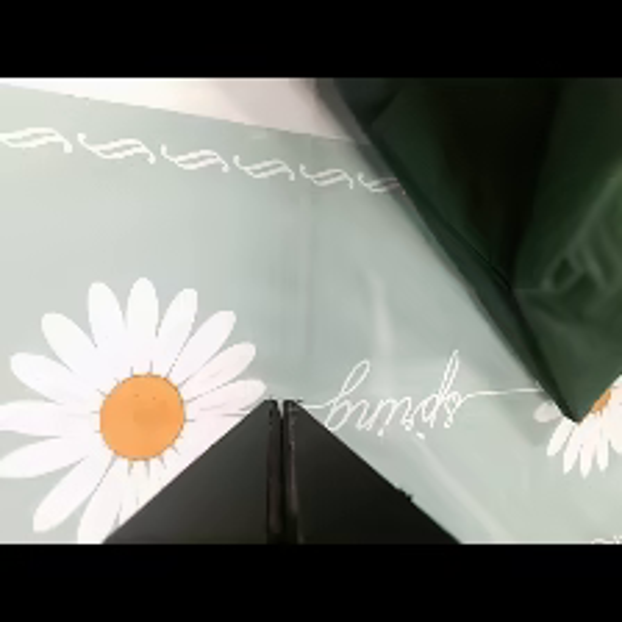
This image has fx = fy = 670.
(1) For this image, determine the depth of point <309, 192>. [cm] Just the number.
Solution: 32.2
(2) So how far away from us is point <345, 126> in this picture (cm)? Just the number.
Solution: 33.0
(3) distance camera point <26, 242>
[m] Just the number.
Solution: 0.259
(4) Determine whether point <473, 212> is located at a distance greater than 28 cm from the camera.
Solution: yes
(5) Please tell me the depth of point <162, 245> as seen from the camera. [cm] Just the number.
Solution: 28.7
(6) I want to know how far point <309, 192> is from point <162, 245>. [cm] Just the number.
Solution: 7.9
